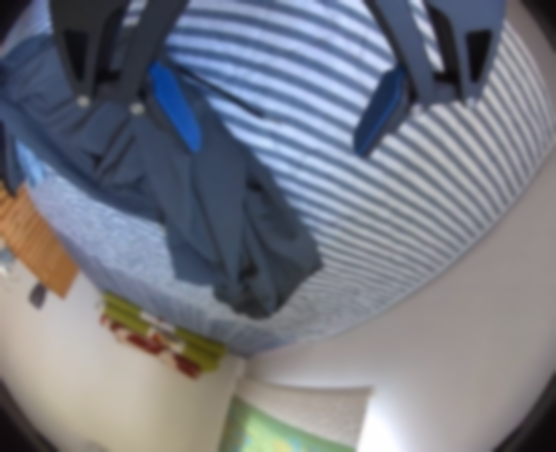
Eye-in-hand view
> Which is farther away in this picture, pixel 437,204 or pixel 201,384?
Pixel 201,384.
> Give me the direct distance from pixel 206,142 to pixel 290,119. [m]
0.09 m.
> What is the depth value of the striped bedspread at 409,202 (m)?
0.25 m.
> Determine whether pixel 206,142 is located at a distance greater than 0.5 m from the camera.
No.
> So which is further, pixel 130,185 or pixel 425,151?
Pixel 130,185.
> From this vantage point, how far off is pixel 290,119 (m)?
0.20 m.
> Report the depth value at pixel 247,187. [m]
0.24 m.
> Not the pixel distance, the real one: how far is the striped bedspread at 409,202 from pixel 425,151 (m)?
0.08 m.
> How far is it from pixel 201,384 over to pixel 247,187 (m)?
1.72 m.
